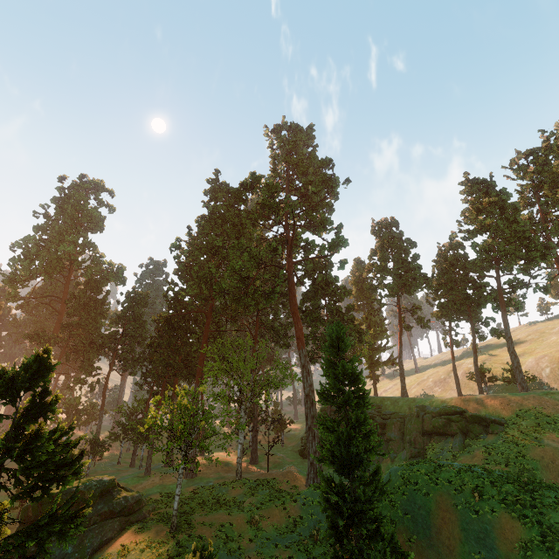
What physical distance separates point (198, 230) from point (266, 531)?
38332mm

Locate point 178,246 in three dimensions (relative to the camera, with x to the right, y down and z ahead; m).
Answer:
(-14.07, -4.57, 38.97)

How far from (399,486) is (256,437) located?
23828 millimetres

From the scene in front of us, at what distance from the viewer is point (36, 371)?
42.2 feet

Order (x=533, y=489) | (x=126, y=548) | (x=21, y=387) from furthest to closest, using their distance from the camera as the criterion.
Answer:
(x=126, y=548) → (x=533, y=489) → (x=21, y=387)

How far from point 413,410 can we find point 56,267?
63561 mm

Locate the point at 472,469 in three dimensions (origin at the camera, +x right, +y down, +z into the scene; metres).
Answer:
(14.14, 13.88, 20.42)

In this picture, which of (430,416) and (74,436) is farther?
(74,436)

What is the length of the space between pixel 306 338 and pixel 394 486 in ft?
67.9

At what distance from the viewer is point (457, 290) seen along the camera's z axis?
42.2 m

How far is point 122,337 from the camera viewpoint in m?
56.5

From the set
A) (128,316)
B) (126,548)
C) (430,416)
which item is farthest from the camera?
(128,316)

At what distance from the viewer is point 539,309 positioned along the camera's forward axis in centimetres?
7200

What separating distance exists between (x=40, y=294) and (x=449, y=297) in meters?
77.7

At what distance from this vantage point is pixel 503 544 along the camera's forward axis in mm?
15828

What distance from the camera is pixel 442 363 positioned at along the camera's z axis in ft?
260

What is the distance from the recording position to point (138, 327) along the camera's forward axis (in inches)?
2089

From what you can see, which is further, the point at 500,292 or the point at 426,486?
the point at 500,292

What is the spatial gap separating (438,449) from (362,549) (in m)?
21.0

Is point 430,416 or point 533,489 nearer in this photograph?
point 533,489

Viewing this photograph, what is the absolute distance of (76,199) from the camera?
58.8 meters

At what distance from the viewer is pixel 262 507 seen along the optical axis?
24.5 metres

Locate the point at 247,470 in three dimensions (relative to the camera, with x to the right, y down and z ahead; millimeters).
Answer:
(-4206, 25179, 36875)
